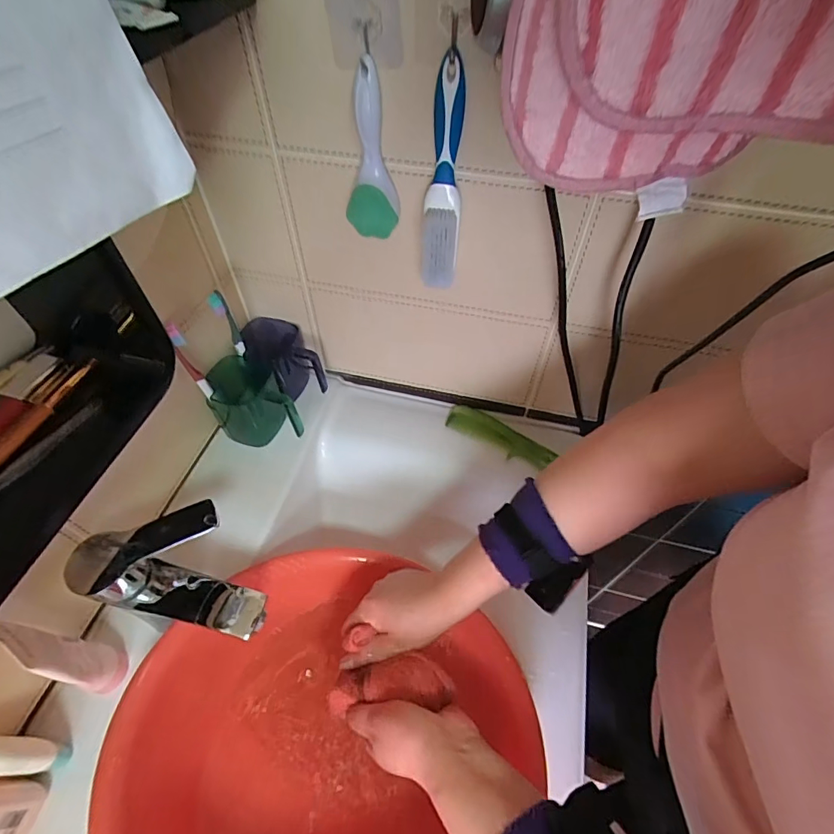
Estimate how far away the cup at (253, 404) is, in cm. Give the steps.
Edges: (218, 361), (274, 438)
Real size across the view ~ 12.3 cm
Size in the image = sqrt((274 - 218)**2 + (438 - 361)**2) = 95 px
Focal length ~ 450 px
Distance = focal length * real size / size in the image = 450 * 12.3 / 95 = 58.3 cm
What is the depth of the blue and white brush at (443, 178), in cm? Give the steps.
Edges: (458, 49), (433, 286)
Real size across the view ~ 20.8 cm
Size in the image = sqrt((458 - 433)**2 + (286 - 49)**2) = 238 px
Distance = focal length * real size / size in the image = 450 * 20.8 / 238 = 39.3 cm
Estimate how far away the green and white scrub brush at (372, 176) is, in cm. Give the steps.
Edges: (371, 56), (371, 238)
Real size across the view ~ 16.0 cm
Size in the image = 238 - 56 = 182 px
Distance = focal length * real size / size in the image = 450 * 16.0 / 182 = 39.6 cm
